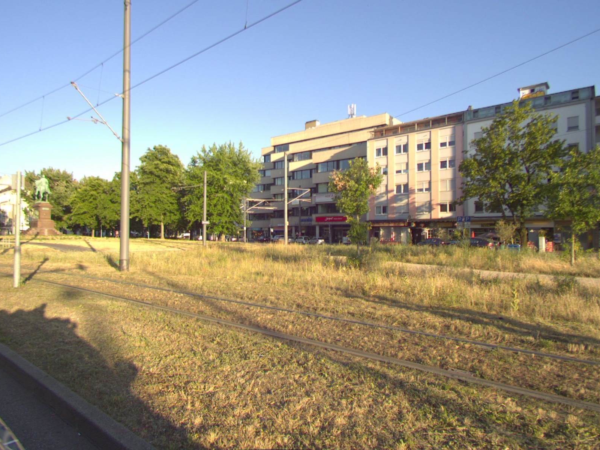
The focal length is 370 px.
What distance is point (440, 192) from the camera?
53.2 meters

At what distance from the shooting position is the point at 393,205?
5725cm

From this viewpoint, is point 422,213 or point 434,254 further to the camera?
point 422,213

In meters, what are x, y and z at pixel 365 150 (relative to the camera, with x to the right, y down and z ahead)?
(11.39, -12.69, 66.82)

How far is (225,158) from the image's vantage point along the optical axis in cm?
6025

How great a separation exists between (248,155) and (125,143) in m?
47.7

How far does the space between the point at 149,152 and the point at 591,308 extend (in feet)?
217

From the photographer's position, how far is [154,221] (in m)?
63.5

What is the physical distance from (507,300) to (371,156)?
173 ft

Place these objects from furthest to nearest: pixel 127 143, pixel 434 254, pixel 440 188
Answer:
pixel 440 188, pixel 434 254, pixel 127 143

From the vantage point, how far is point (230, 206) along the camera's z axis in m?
58.6

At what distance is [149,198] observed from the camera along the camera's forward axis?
6112cm

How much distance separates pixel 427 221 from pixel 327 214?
22.3 m

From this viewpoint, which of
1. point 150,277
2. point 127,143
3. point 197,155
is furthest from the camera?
point 197,155

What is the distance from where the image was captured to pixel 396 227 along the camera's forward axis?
5682 cm

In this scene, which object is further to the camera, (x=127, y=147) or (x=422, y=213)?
(x=422, y=213)

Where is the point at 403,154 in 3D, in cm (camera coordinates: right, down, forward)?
(1529, -1017, 5663)

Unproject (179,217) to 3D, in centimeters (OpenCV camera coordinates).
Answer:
(-2179, -130, 6629)

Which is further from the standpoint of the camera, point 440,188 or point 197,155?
point 197,155

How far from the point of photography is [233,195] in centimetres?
5766

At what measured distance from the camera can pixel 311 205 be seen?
79041 mm

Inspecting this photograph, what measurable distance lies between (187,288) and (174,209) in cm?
5600

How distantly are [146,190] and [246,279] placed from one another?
2172 inches
